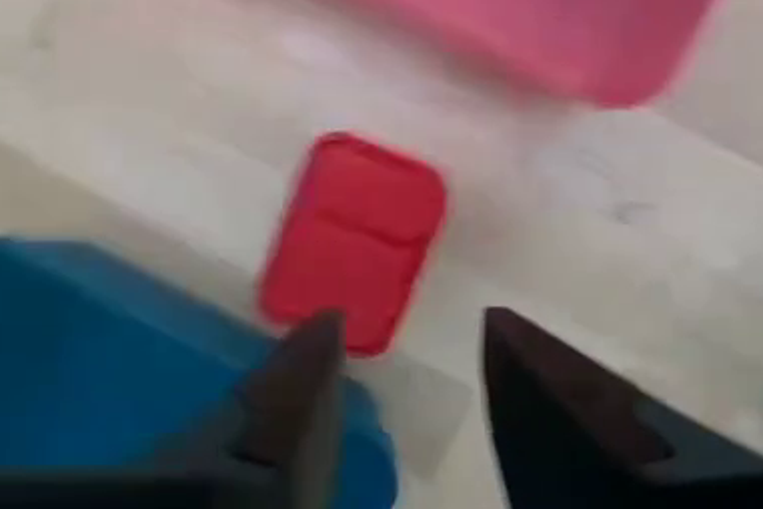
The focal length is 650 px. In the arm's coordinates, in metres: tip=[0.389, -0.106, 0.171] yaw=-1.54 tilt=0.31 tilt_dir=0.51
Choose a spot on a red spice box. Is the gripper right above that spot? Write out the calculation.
Red spice box: pixel (351, 241)
Going straight down, the gripper lands at: (430, 251)
Gap right in the image ≈ -0.024 m
Gap up in the image ≈ 0.003 m
Image right, in the arm's axes = (cos(yaw), sin(yaw)) = (cos(-1.54), sin(-1.54)) = (0.031, -1.000)
Image up, in the arm's axes = (-sin(yaw), cos(yaw)) = (1.000, 0.031)
Move = gap right × image right + gap up × image up = -0.024 × (0.031, -1.000) + 0.003 × (1.000, 0.031) = (0.002, 0.024) m
Goal = tip + move = (0.389, -0.106) + (0.002, 0.024) = (0.391, -0.082) m
Length of the move = √(0.002² + 0.024²) = 0.024 m
Lined up (within 0.02 m)? 0.024 ≥ 0.02, so no
